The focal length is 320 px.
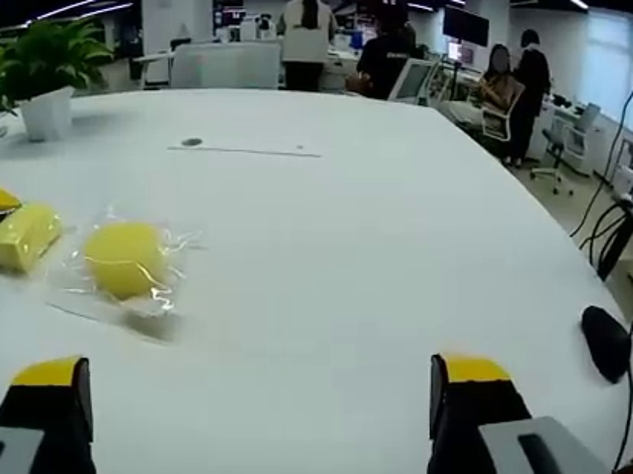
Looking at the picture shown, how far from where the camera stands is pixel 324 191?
1.485ft

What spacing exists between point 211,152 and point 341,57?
8.684ft

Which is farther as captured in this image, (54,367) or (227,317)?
(227,317)

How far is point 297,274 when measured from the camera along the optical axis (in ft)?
1.026

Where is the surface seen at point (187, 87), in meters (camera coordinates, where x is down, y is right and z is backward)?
(-0.600, -0.501, -1.115)

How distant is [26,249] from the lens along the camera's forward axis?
24.5cm

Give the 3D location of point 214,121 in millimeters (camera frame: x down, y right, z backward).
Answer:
(-271, -232, -691)

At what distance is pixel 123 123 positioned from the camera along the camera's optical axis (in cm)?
67.3

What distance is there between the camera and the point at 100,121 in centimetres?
69.4

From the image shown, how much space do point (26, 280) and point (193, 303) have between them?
0.200 metres

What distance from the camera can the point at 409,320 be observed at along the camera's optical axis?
0.279 m

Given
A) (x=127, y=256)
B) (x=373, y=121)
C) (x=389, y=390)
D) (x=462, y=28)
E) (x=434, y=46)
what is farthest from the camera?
(x=434, y=46)

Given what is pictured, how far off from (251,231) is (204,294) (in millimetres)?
107

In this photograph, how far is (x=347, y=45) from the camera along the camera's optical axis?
162.93 inches

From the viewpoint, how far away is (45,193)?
0.379m

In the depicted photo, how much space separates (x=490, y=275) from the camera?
1.104 feet

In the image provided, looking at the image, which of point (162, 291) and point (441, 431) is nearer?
point (441, 431)

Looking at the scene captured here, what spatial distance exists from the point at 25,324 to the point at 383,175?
0.529 meters

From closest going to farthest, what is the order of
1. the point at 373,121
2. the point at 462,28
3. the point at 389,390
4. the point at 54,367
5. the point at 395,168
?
the point at 54,367
the point at 389,390
the point at 395,168
the point at 373,121
the point at 462,28

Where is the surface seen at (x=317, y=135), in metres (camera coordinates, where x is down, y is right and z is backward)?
(-0.211, 0.005, -0.650)

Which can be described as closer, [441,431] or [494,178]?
[441,431]

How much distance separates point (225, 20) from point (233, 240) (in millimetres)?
5751

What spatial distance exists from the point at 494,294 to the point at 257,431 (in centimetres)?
27.3
